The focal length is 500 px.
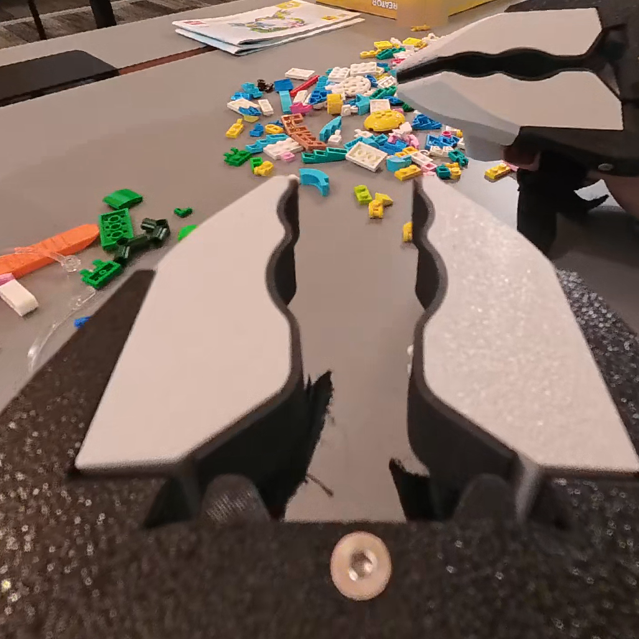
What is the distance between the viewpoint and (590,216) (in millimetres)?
272

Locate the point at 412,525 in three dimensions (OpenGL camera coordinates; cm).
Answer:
(1.0, -2.1, -5.8)

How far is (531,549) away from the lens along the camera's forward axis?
0.055 meters

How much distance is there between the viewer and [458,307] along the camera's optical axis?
8.5cm

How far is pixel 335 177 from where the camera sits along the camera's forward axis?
316 millimetres

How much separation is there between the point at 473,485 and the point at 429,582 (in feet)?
0.045

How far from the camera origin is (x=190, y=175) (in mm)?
324

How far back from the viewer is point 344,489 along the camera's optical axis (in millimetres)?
181

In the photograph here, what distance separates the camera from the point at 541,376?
0.075 meters

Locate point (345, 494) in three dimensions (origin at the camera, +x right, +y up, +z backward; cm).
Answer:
(1.0, -5.4, -18.0)

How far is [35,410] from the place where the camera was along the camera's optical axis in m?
0.075

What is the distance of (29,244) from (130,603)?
0.904 feet

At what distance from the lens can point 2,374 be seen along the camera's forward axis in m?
0.222

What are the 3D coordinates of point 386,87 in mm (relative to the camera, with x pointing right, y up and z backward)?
(59, 206, -405)
